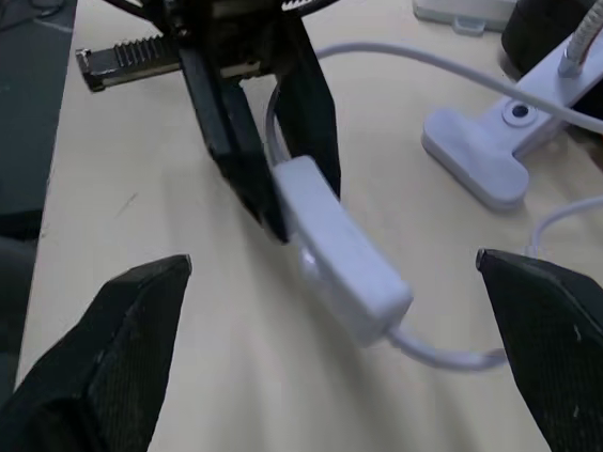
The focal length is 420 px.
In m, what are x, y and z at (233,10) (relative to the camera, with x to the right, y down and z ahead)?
(-0.021, -0.068, 0.131)

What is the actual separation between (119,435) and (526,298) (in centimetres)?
7.8

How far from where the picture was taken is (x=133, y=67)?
0.516ft

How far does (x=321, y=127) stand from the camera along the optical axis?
0.458 feet

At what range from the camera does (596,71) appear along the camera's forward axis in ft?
0.759

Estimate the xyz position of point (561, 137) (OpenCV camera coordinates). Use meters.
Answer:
(0.173, -0.059, 0.281)

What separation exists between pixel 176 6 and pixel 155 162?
0.121 m

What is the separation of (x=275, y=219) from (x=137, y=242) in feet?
0.373

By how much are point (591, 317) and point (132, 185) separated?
0.711 feet

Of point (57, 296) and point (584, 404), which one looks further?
point (57, 296)

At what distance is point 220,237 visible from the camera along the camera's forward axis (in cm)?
21.8

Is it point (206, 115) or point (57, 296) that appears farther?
point (57, 296)

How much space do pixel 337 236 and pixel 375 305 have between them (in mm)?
21

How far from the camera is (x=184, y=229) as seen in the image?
0.716 feet

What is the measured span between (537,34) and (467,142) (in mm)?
103

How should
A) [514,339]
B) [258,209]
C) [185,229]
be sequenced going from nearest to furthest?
[514,339]
[258,209]
[185,229]

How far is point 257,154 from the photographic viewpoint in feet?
0.419

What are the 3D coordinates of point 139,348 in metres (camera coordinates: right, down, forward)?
(-0.027, 0.021, 0.070)

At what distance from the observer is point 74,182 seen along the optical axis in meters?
0.227

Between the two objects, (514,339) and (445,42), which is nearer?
(514,339)

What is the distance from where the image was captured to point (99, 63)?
0.154 meters

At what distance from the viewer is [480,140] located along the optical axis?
0.245 metres

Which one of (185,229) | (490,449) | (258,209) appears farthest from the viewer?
(185,229)
